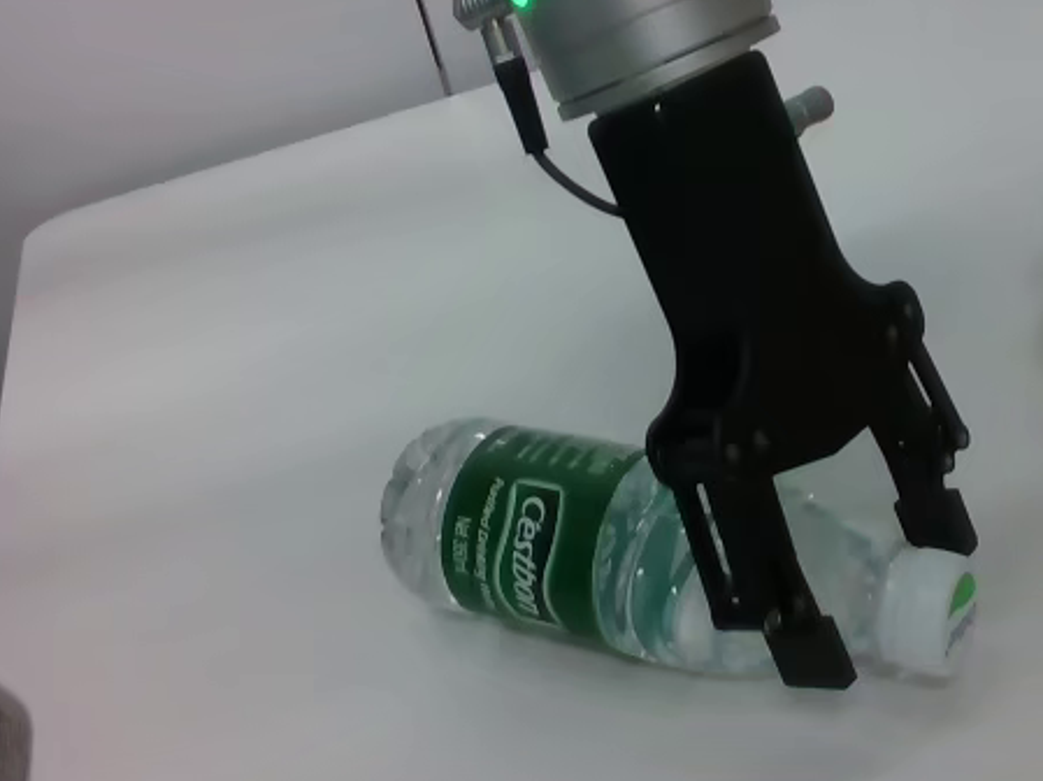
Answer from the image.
<question>If you edit the photo so the bottle at column 537, row 531 and the white cap at column 925, row 614 trade places, would the bottle at column 537, row 531 then be on the left or right of the white cap at column 925, row 614?</question>
<answer>right</answer>
<question>Measuring x from the photo's centre, increasing to the left, is the white cap at column 925, row 614's horizontal error negative or positive?</question>
<answer>negative</answer>
